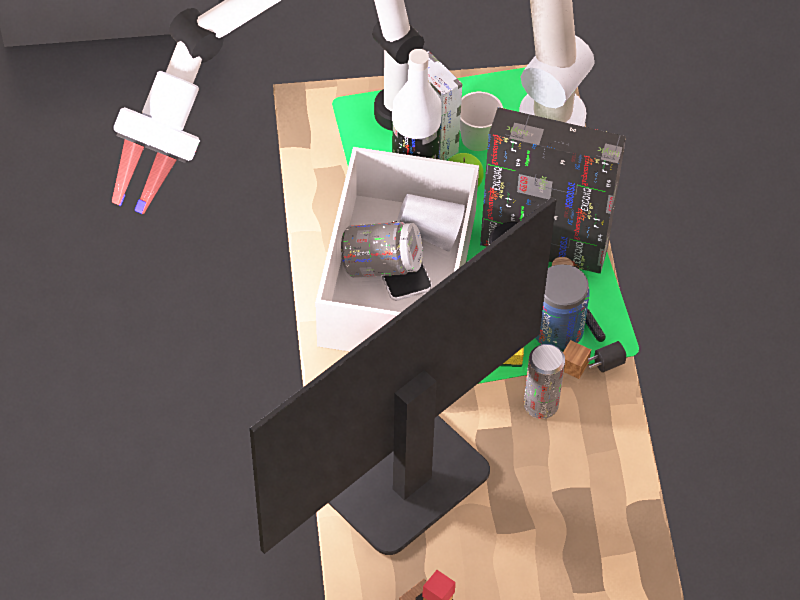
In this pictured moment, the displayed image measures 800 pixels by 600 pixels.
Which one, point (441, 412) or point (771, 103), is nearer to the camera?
point (441, 412)

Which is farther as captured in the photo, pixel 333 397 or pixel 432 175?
pixel 432 175

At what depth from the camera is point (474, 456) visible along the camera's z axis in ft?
10.18

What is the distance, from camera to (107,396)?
13.612 feet

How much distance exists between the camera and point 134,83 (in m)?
4.60

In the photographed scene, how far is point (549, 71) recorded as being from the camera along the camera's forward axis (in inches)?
129.90

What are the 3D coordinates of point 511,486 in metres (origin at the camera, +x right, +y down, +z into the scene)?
(0.164, 0.275, 3.086)

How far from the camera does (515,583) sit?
3.00 meters

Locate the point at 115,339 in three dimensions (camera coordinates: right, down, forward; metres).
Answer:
(-0.575, 0.080, 4.225)

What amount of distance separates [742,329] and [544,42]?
1188 millimetres

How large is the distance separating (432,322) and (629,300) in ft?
5.14

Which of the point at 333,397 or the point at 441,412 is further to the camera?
the point at 441,412

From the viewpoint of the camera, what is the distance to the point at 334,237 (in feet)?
10.45

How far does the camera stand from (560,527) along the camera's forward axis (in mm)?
3048

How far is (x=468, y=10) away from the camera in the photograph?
4.73 metres

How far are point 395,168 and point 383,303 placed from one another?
8.56 inches

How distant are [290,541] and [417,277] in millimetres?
885

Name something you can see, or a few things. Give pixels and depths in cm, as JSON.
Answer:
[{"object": "can", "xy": [544, 381], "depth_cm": 305.8}, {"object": "jar", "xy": [564, 306], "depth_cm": 311.8}]
